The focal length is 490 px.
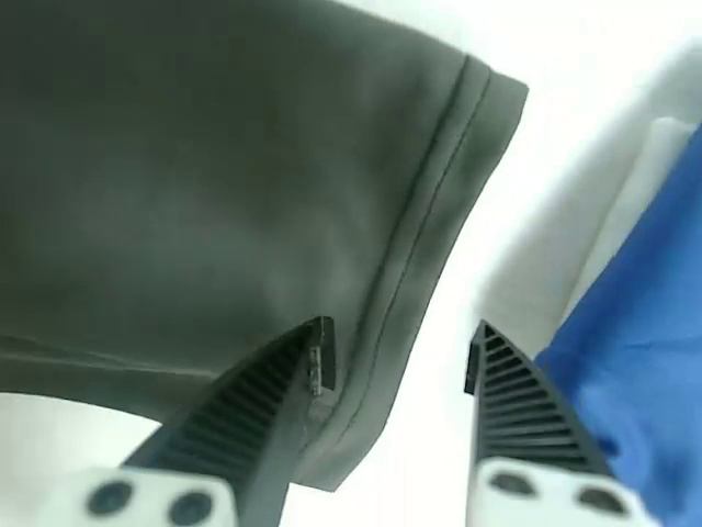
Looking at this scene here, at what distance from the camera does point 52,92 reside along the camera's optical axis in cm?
14.8

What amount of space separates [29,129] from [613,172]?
0.180 metres

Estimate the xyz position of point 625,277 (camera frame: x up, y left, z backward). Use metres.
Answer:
(-0.004, -0.071, -0.134)

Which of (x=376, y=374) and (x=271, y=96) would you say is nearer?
(x=271, y=96)

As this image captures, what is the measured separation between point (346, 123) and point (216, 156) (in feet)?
0.134

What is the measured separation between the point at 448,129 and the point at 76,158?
0.115m

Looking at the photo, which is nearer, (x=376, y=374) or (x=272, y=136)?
(x=272, y=136)

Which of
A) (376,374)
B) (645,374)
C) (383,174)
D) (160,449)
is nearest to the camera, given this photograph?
(160,449)

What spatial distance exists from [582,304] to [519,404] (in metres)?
0.060

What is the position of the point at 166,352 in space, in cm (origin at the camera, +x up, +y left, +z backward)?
(-3.1, 6.9, -17.4)

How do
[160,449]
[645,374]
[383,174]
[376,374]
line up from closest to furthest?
[160,449] → [645,374] → [383,174] → [376,374]

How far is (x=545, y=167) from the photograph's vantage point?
15.4cm

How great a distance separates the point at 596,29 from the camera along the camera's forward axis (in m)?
0.139

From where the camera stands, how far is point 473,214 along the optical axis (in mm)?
160

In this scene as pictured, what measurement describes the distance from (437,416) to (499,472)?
0.383 feet

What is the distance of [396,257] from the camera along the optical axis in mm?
166

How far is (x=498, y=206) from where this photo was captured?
0.159 meters

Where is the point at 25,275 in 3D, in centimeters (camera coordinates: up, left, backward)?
(-0.4, 11.0, -16.3)

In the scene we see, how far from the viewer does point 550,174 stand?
6.09 inches

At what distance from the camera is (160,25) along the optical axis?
14.0 centimetres

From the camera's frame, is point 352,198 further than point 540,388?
Yes

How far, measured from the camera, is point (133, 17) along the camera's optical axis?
0.140 metres

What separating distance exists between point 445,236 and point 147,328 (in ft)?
0.350
